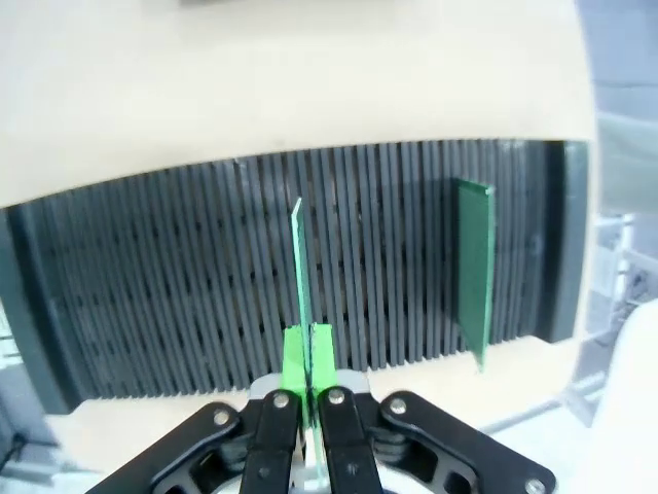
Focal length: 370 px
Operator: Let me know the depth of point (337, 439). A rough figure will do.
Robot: About 0.09 metres.
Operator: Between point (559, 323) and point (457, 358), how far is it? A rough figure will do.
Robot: About 0.10 metres.
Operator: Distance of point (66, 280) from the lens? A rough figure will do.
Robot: About 0.24 metres.
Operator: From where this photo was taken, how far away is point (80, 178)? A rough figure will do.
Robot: About 0.24 metres.
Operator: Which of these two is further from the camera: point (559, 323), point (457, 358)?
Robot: Point (457, 358).
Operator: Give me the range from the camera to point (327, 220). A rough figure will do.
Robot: About 0.26 metres.
